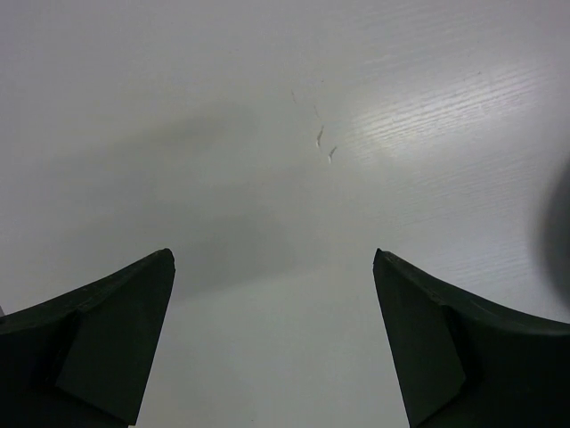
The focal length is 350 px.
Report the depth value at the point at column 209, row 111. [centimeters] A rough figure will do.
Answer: About 29 cm
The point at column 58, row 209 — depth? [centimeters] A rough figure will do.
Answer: About 32 cm
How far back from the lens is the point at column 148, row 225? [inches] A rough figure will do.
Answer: About 12 in
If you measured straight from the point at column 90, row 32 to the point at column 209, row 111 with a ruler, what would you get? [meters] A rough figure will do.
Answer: About 0.12 m
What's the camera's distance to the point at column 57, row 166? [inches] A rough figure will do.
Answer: About 12 in
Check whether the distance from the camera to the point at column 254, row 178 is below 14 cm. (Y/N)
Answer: N
